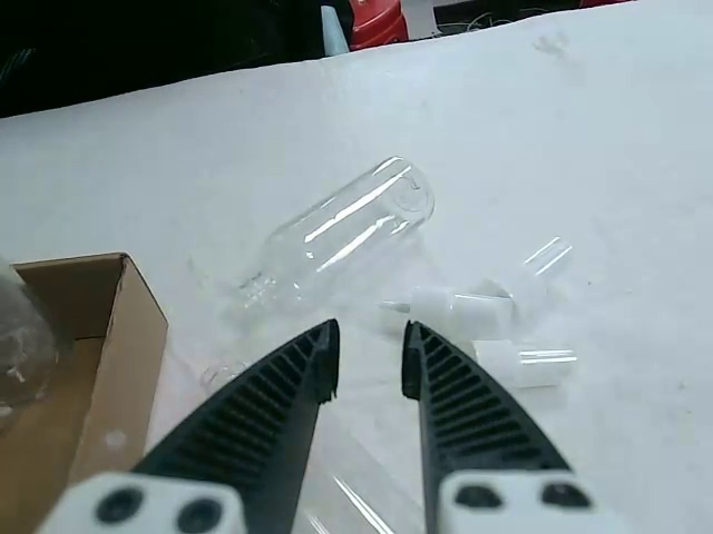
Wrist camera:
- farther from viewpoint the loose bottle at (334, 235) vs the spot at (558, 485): the loose bottle at (334, 235)
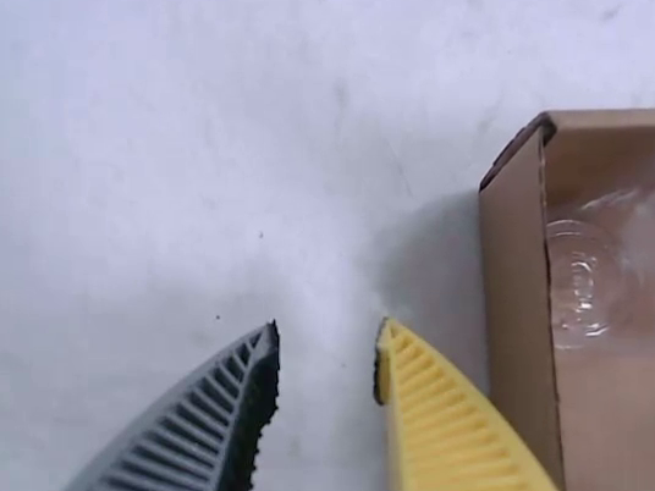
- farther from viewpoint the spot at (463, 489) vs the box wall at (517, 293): the box wall at (517, 293)
